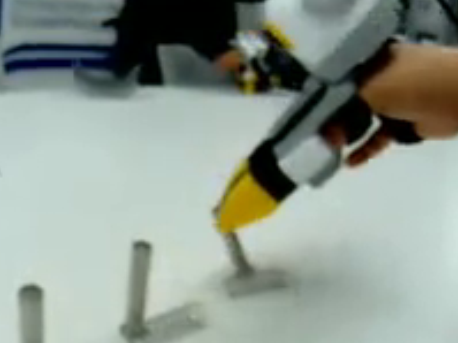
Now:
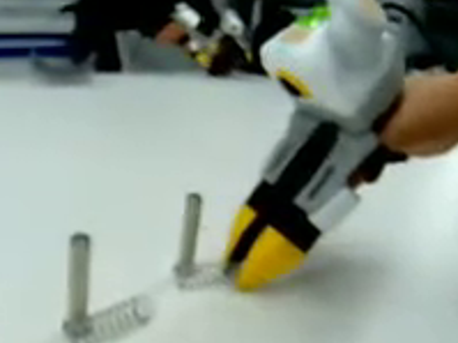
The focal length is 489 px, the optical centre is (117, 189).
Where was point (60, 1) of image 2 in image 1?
[103, 13]
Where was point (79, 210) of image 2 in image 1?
[130, 218]
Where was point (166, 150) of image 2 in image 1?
[211, 164]
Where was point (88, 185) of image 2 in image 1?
[137, 195]
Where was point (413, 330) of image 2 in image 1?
[448, 340]
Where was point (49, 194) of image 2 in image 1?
[100, 203]
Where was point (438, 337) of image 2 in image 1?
out of view
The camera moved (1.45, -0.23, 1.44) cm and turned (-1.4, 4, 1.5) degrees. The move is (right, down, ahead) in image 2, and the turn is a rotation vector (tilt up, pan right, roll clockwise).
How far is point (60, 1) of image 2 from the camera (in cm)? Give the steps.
In image 1: (103, 13)
Lens distortion: too large to triangulate
Depth by eye ≈ 261.1 cm
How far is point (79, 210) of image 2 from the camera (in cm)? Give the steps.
In image 1: (130, 218)
Lens distortion: small
Corrected for the turn = (130, 218) rotated by (1.4, -4, -1.5) degrees = (96, 206)
Shift in x = 96 - 79 = 17 px
Pixels from centre = 96 - 117 = -21 px
Depth = (focal length * move right - pixels from centre * move ahead) / shift = (489 * 1.45 - (-21) * 1.44) / 17 = (709.05 - (-30.24)) / 17 = 739.29 / 17 = 43.5 cm
